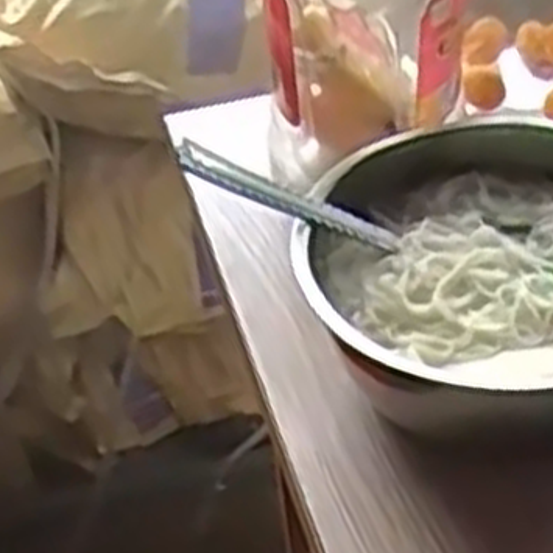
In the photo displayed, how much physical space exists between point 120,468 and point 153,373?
0.108 metres

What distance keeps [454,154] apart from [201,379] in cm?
88.6

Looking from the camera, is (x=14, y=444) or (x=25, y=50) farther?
(x=14, y=444)

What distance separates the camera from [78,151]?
1.272 m

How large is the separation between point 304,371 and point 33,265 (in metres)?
0.845

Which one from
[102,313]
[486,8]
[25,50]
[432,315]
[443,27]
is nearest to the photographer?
[432,315]

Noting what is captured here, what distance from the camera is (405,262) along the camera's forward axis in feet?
1.567

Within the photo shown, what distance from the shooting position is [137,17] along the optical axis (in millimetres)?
1119

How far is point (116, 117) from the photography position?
114.7 cm

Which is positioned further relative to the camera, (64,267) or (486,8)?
(64,267)

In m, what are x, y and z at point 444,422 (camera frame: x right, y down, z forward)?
(0.061, 0.053, 0.439)

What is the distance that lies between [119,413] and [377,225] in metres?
0.938

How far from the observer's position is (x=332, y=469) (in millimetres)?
468

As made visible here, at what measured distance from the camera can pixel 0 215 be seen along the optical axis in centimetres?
122.0

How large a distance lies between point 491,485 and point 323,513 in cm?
6.4

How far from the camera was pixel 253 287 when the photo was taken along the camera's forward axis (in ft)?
1.774

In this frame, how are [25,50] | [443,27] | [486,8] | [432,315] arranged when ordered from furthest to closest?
[25,50] → [486,8] → [443,27] → [432,315]

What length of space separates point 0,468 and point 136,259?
0.282 metres

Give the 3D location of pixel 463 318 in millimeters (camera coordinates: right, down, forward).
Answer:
(70, 16, 455)

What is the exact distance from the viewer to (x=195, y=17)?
111.6 cm

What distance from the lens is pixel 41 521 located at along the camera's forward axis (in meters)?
1.315

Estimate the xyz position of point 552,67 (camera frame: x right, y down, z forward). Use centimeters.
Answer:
(14.7, -11.1, 65.2)

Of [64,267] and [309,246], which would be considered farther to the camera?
[64,267]
